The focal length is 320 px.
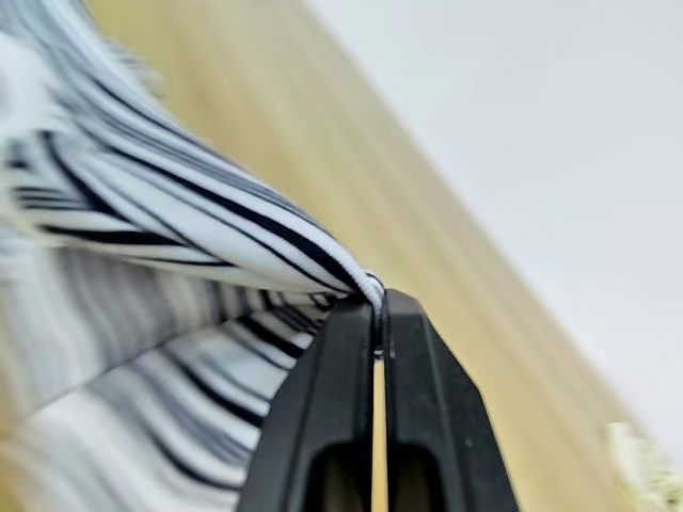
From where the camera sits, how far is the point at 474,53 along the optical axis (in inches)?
24.19

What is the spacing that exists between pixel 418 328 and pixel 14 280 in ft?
0.592

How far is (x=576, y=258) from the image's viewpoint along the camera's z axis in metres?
0.589

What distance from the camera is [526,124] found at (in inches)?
23.34

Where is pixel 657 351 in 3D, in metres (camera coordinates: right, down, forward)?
(0.521, 0.132, 0.539)

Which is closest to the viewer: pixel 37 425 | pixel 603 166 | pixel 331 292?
pixel 331 292

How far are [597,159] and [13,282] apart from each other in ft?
2.389

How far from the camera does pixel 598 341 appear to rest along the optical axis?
0.588 metres

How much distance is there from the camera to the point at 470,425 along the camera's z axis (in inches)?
2.21

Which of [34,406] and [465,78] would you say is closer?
[34,406]

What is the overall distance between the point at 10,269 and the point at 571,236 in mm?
717

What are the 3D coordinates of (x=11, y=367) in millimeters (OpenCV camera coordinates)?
(-140, 39, 132)

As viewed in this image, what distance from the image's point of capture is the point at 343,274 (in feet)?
0.296

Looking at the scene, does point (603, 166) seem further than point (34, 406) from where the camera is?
Yes

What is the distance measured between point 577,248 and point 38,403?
71.5cm

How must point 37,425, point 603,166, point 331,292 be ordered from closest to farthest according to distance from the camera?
point 331,292, point 37,425, point 603,166

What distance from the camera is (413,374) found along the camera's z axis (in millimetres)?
61

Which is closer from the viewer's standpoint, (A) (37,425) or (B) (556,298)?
(A) (37,425)

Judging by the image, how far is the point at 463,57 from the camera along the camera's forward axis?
62.4 cm

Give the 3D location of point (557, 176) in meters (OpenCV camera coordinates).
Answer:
(0.377, -0.174, 0.585)

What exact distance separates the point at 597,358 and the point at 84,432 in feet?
2.398

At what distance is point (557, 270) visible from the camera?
61.1 cm

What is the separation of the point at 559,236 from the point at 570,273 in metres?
0.072
